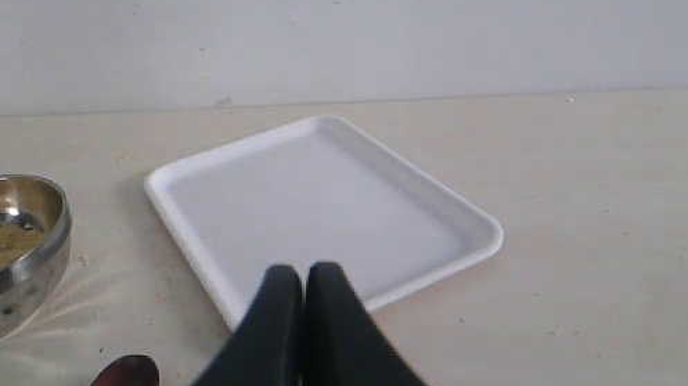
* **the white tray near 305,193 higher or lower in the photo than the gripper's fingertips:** higher
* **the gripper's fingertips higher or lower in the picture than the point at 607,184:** lower
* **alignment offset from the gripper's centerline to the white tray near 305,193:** 0.004 m right, 0.168 m down
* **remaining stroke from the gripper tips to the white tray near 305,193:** 0.398 m
